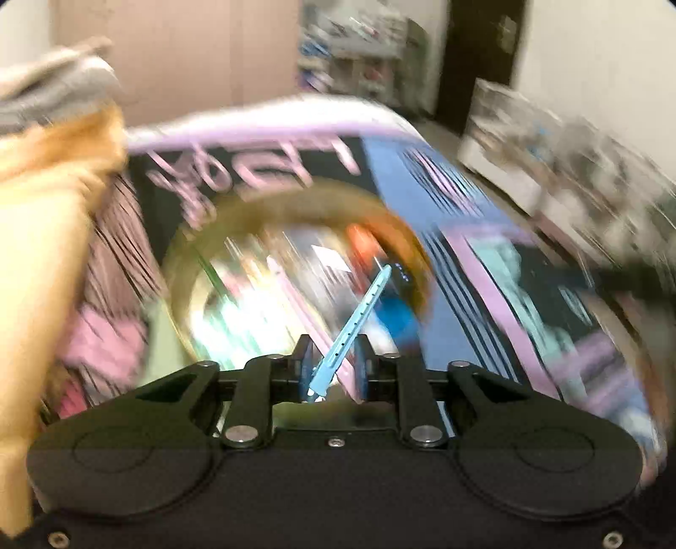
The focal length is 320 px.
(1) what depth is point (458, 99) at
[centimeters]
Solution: 225.2cm
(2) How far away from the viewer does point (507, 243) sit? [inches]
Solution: 17.6in
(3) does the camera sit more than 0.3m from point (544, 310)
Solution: Yes
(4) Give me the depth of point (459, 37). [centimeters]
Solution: 195.3cm
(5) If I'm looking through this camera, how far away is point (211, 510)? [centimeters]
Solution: 3.8cm
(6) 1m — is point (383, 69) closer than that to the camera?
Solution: No
